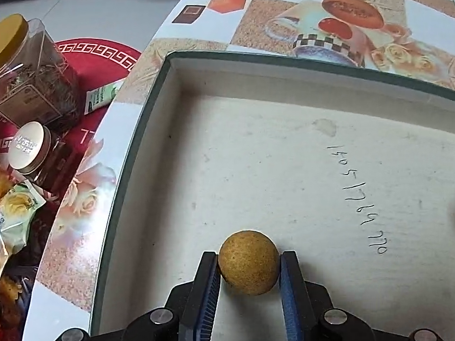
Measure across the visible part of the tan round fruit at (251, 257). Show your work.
Real size ≈ 2.4 cm
Edges: (236, 288), (263, 235)
Size in pixels = √((263 − 236)² + (288 − 235)²) = 59 px
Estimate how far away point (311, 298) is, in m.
0.091
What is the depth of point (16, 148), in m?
0.307
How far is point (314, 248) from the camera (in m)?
0.139
